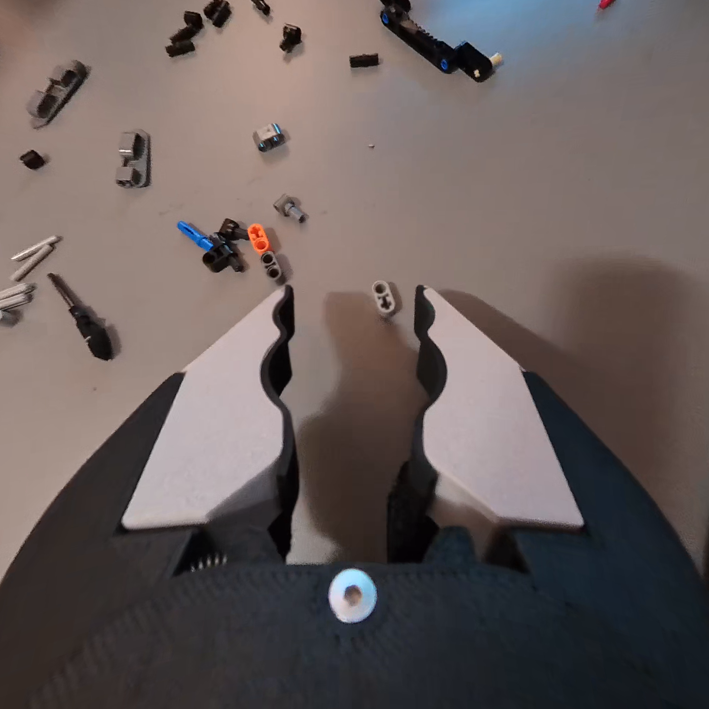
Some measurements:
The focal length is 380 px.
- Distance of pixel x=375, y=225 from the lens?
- Its depth is about 0.18 meters.
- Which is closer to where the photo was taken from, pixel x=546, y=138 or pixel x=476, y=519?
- Pixel x=476, y=519 is the nearer one.
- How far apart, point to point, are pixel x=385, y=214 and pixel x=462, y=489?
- 0.15 meters or so.
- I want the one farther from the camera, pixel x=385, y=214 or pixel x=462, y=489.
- pixel x=385, y=214
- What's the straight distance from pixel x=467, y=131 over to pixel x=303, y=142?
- About 0.09 meters, straight-line.
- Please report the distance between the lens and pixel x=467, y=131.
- Estimated at 0.19 meters.
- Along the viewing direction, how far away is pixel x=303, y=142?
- Pixel x=303, y=142 sits about 0.20 meters away.
